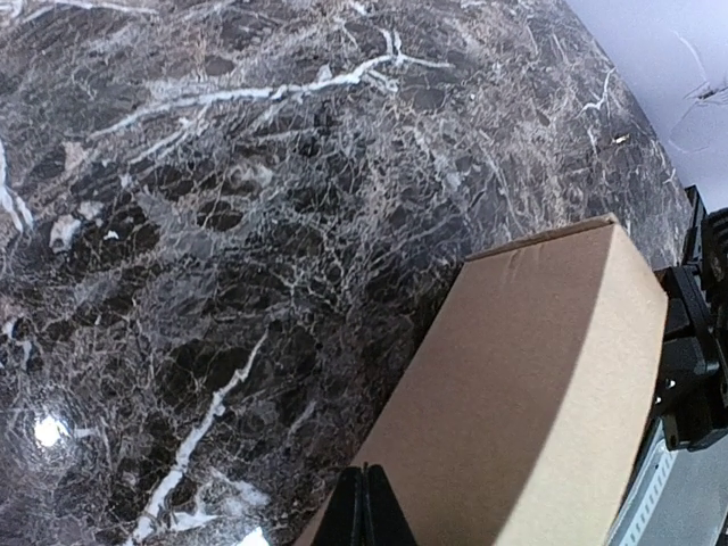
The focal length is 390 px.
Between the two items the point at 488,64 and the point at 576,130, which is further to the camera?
the point at 576,130

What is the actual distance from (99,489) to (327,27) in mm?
268

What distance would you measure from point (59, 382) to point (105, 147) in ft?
0.338

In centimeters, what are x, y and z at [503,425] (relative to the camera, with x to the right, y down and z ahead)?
(4.6, 4.6, 10.8)

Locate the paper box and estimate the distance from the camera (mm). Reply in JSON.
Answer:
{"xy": [535, 377], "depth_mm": 111}

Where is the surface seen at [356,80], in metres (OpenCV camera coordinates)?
(0.001, -0.112, 0.206)

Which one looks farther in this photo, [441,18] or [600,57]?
[600,57]

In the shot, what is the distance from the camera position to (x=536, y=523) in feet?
0.269

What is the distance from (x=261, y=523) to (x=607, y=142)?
423 millimetres

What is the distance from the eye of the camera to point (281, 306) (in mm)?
164

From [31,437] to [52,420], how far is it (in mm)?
14

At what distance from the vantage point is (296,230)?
174 mm

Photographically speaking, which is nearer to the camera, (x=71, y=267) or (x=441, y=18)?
(x=71, y=267)

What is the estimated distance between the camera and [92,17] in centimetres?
14.9

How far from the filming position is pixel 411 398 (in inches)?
6.22

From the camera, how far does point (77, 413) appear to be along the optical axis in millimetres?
121

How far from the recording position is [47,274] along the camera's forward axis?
0.413 feet

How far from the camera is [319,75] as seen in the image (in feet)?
0.645
